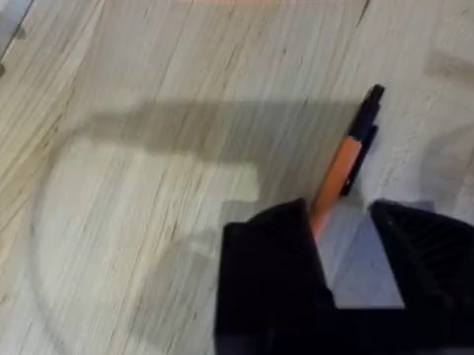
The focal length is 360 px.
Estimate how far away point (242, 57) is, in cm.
20.4
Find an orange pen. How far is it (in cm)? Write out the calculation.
Location: (343, 172)
Opposite edges: (334, 156), (359, 167)
Span in pixels = √((359 - 334)² + (167 - 156)²) = 27 px
Actual span ≈ 1.6 cm
Depth = focal length · actual span / span in pixels = 360 · 1.6 / 27 = 21.3 cm
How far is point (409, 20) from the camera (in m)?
0.21
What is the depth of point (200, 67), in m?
0.20
